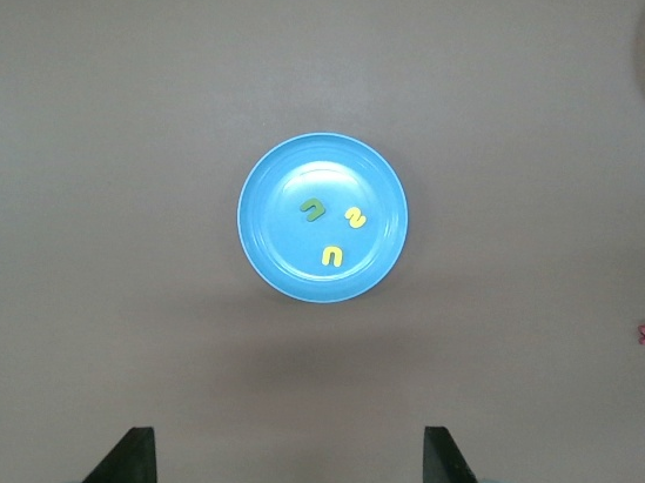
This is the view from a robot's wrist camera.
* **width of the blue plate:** 19.6 centimetres
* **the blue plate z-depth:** 54.2 centimetres
